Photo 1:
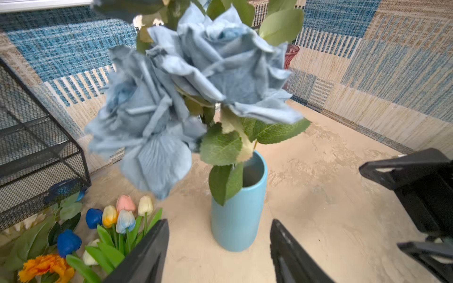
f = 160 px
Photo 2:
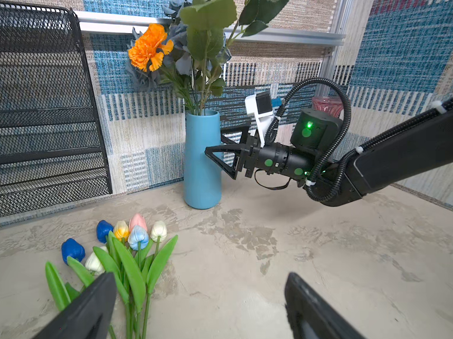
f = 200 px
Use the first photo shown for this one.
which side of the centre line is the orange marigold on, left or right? left
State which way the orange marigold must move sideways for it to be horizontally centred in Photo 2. right
